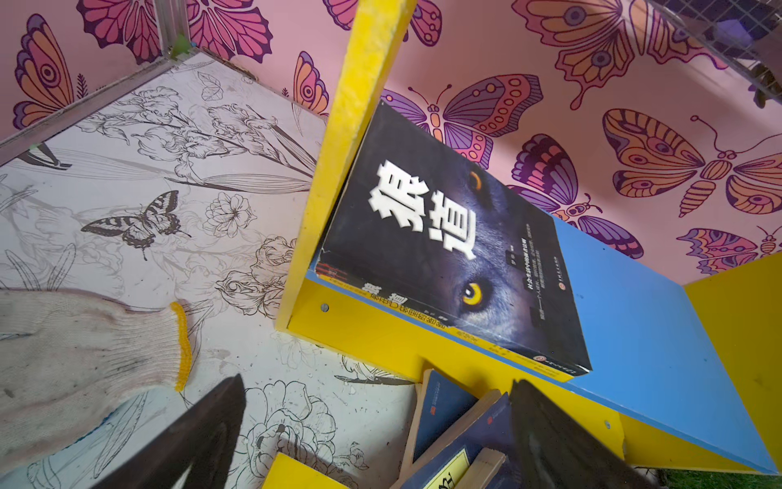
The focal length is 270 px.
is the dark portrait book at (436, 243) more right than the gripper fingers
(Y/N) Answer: Y
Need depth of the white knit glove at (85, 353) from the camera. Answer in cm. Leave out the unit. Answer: 22.4
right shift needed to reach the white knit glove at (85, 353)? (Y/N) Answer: N
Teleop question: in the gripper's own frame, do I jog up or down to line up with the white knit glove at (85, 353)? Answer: down
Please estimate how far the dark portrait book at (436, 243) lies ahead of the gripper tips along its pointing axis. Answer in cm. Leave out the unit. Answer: 11.2
